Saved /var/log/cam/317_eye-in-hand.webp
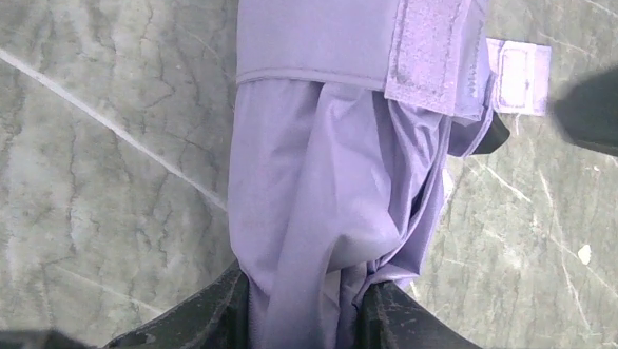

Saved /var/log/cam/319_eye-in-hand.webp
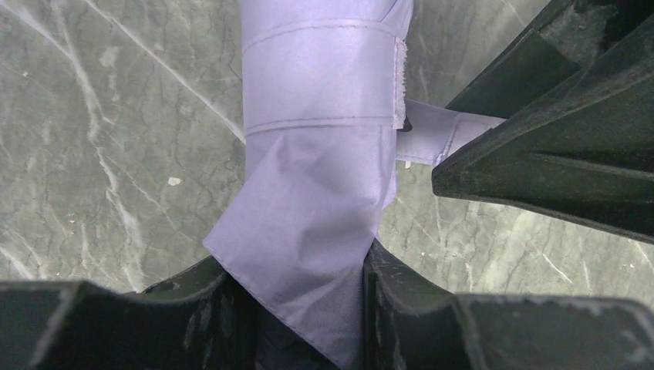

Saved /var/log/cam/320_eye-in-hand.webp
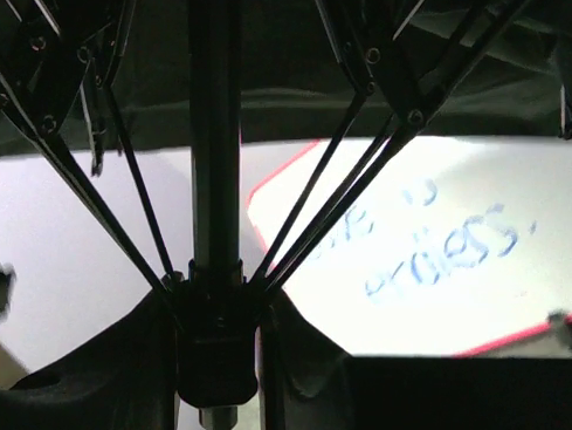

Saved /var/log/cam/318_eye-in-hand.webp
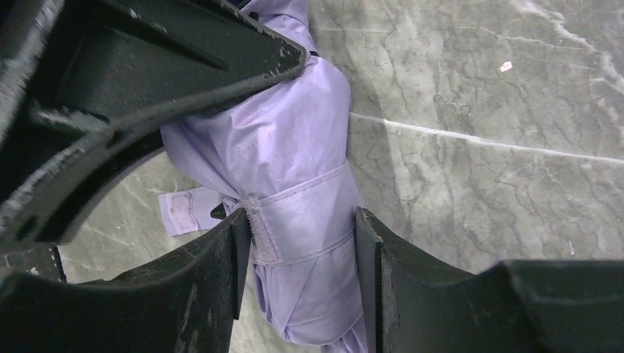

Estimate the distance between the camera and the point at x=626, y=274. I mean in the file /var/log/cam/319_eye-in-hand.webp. Approx. 209 millimetres.
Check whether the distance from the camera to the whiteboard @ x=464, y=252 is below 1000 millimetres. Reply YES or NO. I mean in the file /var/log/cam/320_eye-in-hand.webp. YES.
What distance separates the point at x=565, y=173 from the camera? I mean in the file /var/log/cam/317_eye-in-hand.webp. Approx. 211 millimetres.
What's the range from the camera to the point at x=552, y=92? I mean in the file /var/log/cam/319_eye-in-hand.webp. Approx. 95 millimetres.
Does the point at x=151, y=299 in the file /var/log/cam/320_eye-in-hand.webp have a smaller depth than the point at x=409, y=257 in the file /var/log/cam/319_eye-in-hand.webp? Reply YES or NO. YES.
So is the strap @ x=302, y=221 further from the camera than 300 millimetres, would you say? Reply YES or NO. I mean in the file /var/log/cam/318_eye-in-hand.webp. NO.
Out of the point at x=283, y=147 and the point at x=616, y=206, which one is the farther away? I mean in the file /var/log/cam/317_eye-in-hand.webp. The point at x=616, y=206.
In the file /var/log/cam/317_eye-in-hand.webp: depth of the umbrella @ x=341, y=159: Approx. 93 millimetres.
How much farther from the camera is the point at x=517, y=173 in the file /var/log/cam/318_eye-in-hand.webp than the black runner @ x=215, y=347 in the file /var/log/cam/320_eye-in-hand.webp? 25 millimetres.
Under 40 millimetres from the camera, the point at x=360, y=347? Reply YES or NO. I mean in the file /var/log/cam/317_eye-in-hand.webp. NO.
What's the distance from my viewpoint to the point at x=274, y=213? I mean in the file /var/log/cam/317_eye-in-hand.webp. Approx. 101 millimetres.
